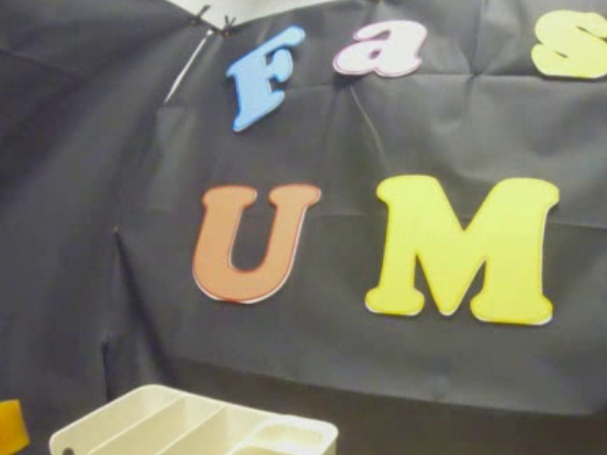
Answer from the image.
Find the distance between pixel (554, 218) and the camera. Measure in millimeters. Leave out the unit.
730
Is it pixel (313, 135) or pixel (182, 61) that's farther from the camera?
pixel (182, 61)
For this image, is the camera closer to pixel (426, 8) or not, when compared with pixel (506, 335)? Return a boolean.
False
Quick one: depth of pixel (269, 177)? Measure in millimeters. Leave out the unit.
1087
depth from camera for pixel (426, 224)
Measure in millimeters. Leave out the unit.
844
